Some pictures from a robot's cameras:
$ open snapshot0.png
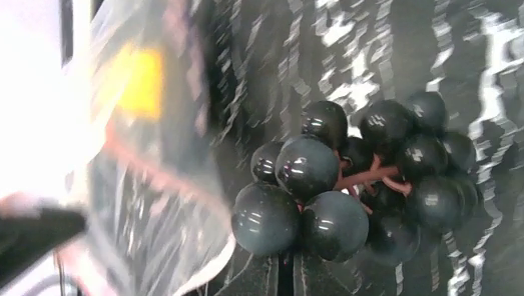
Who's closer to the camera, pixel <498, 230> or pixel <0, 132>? Pixel <498, 230>.
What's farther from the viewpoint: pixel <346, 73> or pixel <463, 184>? Pixel <346, 73>.
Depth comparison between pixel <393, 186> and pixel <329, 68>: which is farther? Pixel <329, 68>.
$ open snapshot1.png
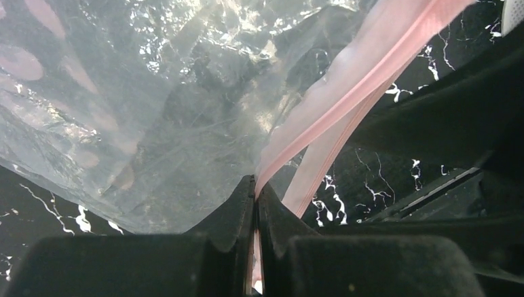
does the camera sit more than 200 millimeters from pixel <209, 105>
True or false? True.
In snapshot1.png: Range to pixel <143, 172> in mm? Around 302 millimeters.
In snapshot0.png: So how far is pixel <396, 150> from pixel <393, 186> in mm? Around 13 millimeters.
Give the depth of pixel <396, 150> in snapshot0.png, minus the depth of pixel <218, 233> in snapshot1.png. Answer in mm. 72 millimeters.
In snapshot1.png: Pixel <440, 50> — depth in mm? Around 317 millimeters.
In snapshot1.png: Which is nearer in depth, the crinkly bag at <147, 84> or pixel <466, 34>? The crinkly bag at <147, 84>.
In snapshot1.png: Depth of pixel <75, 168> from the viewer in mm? Around 286 millimeters.
